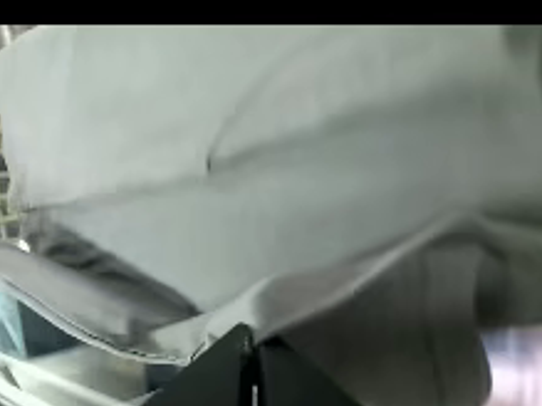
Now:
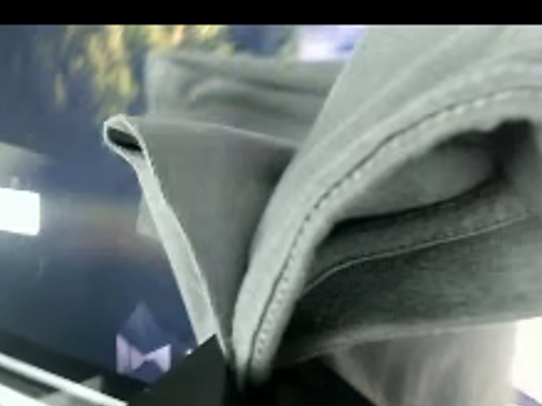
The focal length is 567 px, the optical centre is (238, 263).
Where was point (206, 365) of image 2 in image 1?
on the gripper
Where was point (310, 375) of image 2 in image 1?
on the gripper
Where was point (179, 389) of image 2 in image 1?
on the gripper
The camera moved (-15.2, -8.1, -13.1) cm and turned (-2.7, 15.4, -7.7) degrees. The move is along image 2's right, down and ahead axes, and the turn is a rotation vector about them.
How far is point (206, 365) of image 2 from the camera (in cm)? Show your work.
Same point in image 1: it moves with the camera, so can't triangulate
Depth ≈ 15.7 cm
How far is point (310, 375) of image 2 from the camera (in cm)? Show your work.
Same point in image 1: it moves with the camera, so can't triangulate
Depth ≈ 15.2 cm
